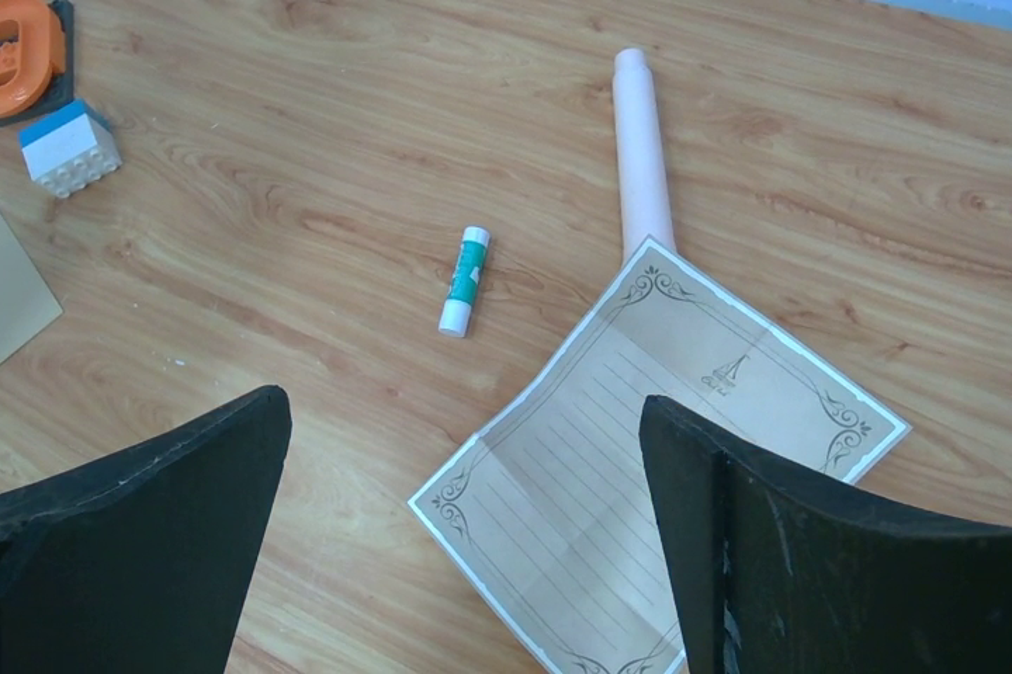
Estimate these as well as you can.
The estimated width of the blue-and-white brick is 7.5 cm.
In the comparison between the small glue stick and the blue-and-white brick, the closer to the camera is the small glue stick.
